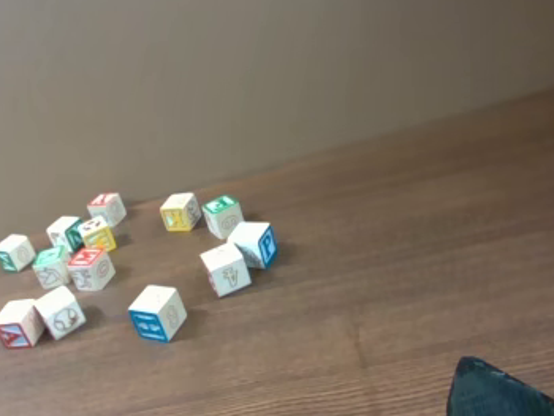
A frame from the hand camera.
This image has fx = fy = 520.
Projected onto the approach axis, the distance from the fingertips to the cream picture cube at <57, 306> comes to 11.2in.
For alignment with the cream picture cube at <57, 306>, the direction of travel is left.
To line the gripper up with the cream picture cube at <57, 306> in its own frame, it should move 4.9in left and 7.8in down.
